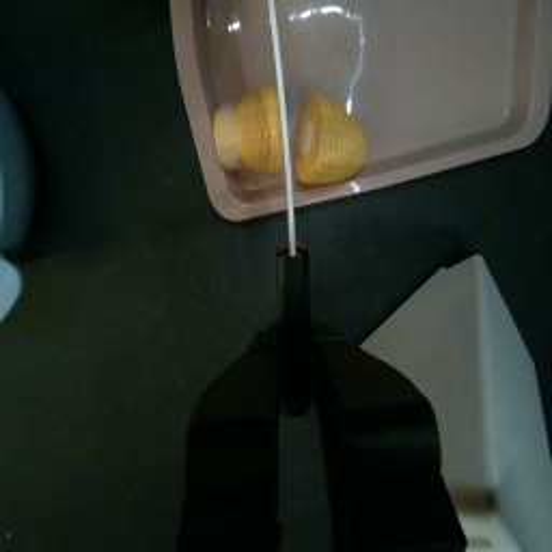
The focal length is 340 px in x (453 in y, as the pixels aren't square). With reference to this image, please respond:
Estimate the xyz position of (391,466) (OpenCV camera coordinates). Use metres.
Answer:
(0.024, 0.030, 0.071)

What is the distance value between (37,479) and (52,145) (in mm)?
185

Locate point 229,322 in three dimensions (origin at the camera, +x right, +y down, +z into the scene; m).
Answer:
(-0.035, 0.026, 0.244)

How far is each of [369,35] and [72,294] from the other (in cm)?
25.2

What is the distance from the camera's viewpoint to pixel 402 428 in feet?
0.234

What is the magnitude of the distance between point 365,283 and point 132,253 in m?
0.167

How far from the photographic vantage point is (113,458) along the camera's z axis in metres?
0.249

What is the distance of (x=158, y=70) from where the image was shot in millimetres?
234

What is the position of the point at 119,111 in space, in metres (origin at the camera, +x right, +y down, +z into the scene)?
(-0.111, -0.086, 0.235)

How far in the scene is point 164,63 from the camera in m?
0.234

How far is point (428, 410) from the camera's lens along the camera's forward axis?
73mm

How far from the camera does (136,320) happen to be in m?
0.244

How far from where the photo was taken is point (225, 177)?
22.6cm

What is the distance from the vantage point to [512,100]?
0.771ft

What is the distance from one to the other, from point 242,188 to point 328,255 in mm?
71

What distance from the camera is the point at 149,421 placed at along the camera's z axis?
0.248 meters

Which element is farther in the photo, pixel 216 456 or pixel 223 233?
pixel 223 233

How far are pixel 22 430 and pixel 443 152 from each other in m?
0.341

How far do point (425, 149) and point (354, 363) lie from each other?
18.7 centimetres

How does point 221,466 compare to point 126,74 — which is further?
point 126,74

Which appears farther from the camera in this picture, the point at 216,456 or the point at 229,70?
the point at 229,70
